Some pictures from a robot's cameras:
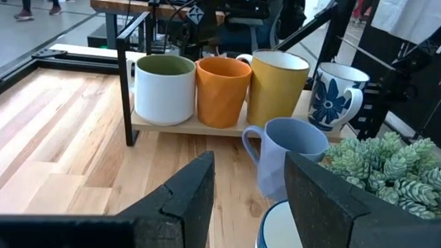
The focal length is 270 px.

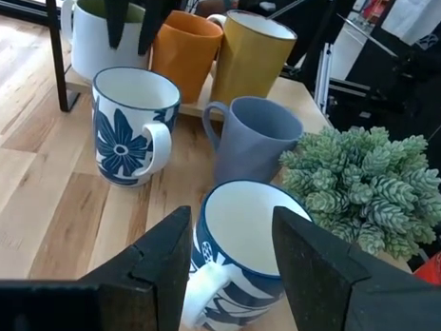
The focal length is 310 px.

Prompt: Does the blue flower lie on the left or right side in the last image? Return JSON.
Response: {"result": "left"}

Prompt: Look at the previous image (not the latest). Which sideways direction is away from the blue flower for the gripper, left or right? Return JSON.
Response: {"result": "left"}

